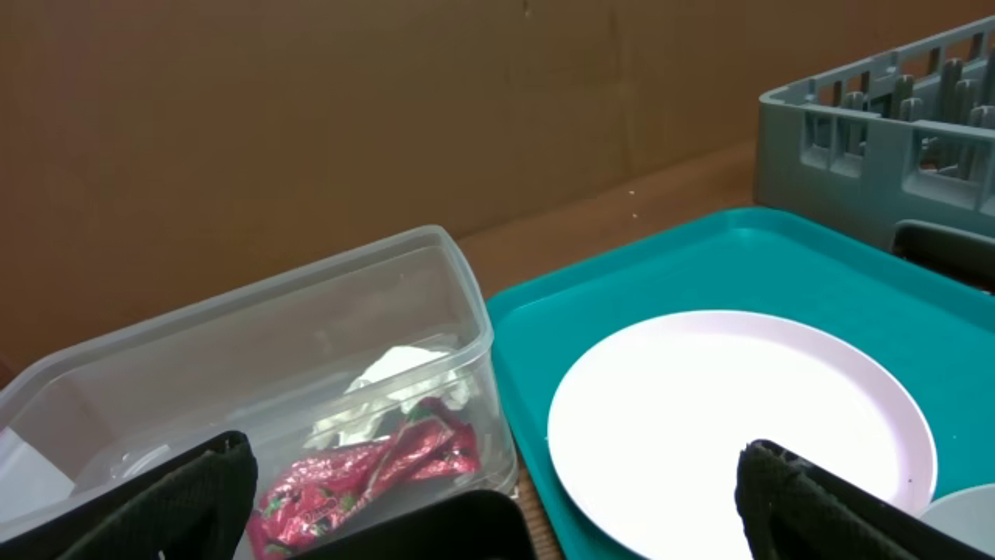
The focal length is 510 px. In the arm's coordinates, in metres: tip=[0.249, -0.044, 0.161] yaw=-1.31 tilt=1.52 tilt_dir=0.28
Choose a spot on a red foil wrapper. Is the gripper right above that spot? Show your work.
Red foil wrapper: pixel (330, 484)
Where the gripper would land: below the image
Error right in the image ≈ -0.135 m
Error up in the image ≈ 0.131 m
Image right, in the arm's axes = (cos(yaw), sin(yaw)) = (cos(-1.31), sin(-1.31)) = (0.258, -0.966)
Image up, in the arm's axes = (-sin(yaw), cos(yaw)) = (0.966, 0.258)
Move = error right × image right + error up × image up = -0.135 × (0.258, -0.966) + 0.131 × (0.966, 0.258) = (0.092, 0.164) m
New position = tip + move = (0.249, -0.044) + (0.092, 0.164) = (0.341, 0.120) m
Distance to move = √(0.092² + 0.164²) = 0.188 m
Lined up (within 0.02 m)? 0.188 ≥ 0.02, so no
